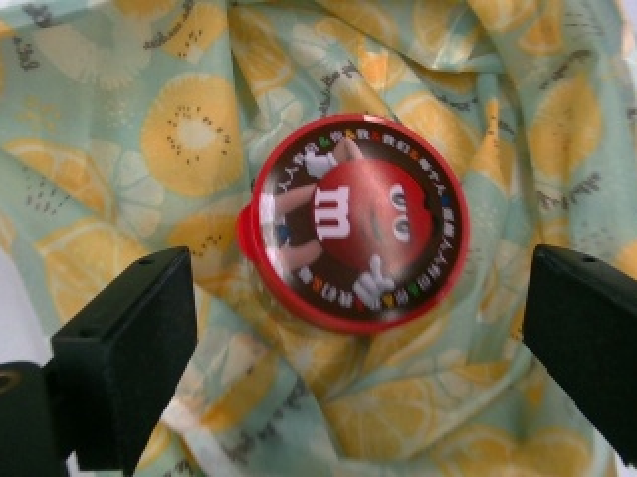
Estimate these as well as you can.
Input: Distance of point (309, 100) from camera < 10 cm? (yes/no)
Output: no
Input: Distance of point (160, 378) from camera < 6 cm? (yes/no)
Output: no
Input: Distance of point (184, 179) from camera < 9.2 cm? (yes/no)
Output: no
Input: Distance of point (395, 237) from camera < 6.9 cm? (yes/no)
Output: no
Input: Distance of point (572, 350) from camera < 13 cm? (yes/no)
Output: yes
Input: Distance of point (271, 422) from camera < 7 cm? (yes/no)
Output: no
Input: What distance separates point (462, 404) from the camera (centimeters)? No need to be exact.
Output: 16
